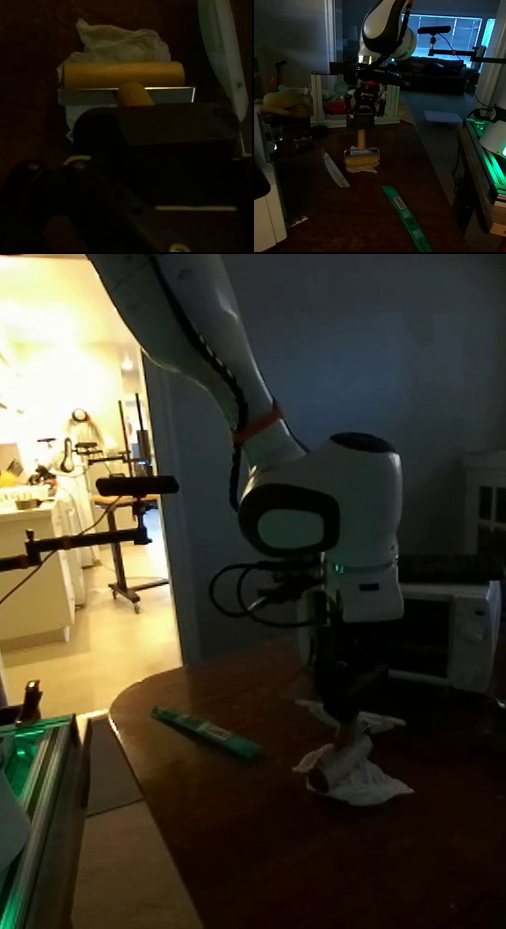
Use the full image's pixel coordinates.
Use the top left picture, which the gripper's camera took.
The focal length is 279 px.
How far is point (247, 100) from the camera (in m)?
0.291
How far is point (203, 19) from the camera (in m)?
0.289
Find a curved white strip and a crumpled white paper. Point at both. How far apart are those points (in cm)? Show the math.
Curved white strip: pixel (220, 46), depth: about 27.9 cm
Crumpled white paper: pixel (125, 46), depth: about 27.6 cm
Offset across the image: about 9.5 cm
Depth offset = 27.9 - 27.6 = 0.3 cm
Total distance = sqrt(offset across the image^2 + depth offset^2) = sqrt(9.5^2 + 0.3^2) = 9.5 cm
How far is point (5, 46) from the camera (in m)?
0.274
